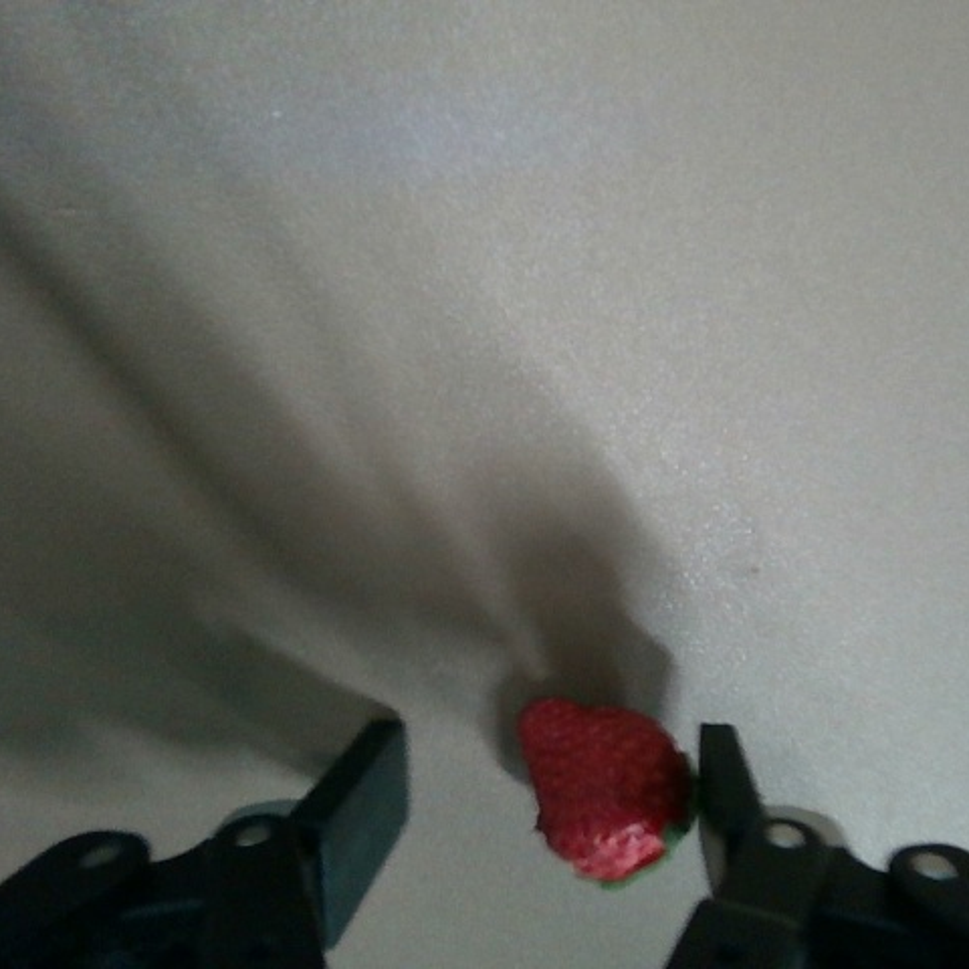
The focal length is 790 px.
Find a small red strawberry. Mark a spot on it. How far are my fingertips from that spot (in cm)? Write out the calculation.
Where the fingertips would meet: pixel (550, 789), depth ≈ 16.4 cm
Small red strawberry: pixel (608, 772), depth ≈ 13.7 cm
Forward = object depth − fingertip depth = 13.7 − 16.4 = -2.7 cm
Right of the fingertips ≈ 1.2 cm
Down from the fingertips ≈ -1.3 cm
Distance = √(forward² + right² + down²) = √((-2.7)² + 1.2² + (-1.3)²) = 3.2 cm
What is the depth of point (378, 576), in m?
0.138
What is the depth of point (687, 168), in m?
0.129
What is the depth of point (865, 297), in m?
0.144
